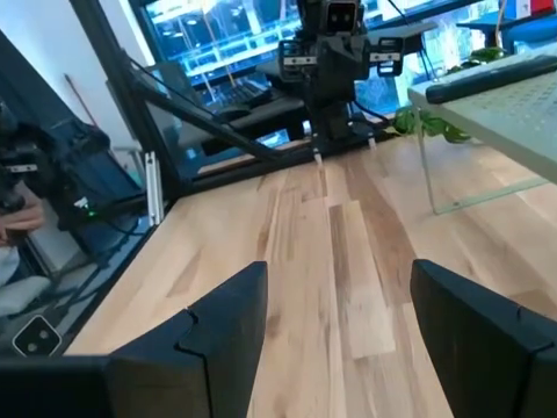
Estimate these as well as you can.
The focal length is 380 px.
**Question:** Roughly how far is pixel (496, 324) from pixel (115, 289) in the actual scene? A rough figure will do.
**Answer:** about 55 cm

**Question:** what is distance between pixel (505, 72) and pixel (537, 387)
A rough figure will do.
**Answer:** about 30 cm

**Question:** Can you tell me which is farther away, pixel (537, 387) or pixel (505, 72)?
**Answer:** pixel (505, 72)

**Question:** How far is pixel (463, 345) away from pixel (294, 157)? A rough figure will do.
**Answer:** about 69 cm

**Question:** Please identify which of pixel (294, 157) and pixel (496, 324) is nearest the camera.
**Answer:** pixel (496, 324)

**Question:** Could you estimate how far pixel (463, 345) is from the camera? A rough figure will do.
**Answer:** about 7 cm

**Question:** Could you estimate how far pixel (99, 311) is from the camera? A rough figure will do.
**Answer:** about 50 cm

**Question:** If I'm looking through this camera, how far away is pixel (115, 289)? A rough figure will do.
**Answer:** about 54 cm

